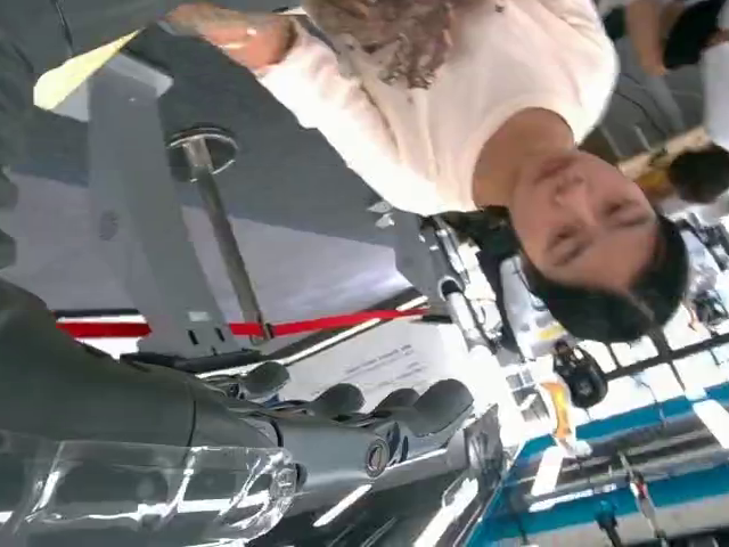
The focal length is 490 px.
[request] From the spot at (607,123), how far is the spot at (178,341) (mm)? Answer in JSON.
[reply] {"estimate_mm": 2062}
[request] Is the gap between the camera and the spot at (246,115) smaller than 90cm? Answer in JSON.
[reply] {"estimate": false}
